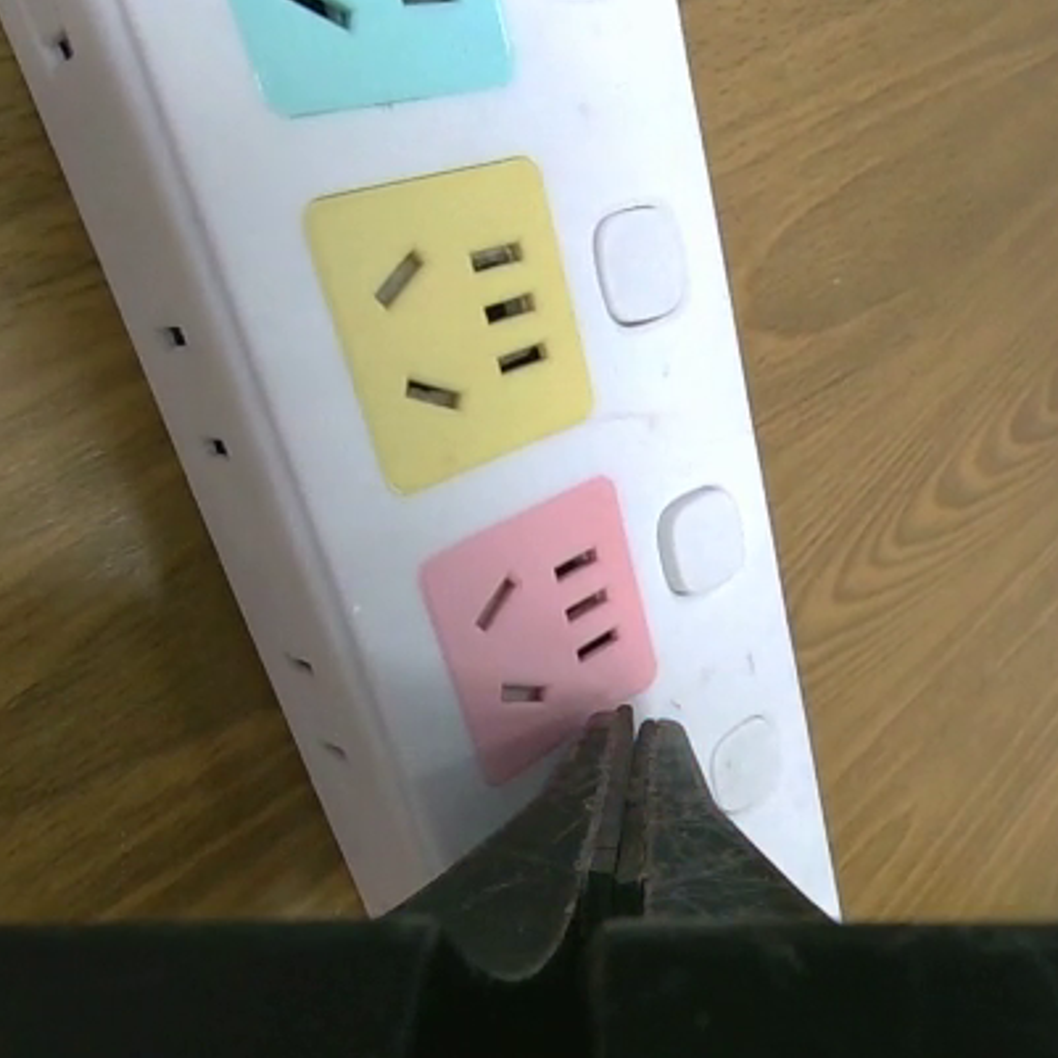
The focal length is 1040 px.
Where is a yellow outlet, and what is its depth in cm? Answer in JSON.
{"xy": [439, 267], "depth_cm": 12.0}
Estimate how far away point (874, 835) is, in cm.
26.7
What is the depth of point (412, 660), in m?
0.126
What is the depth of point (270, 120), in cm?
10.5
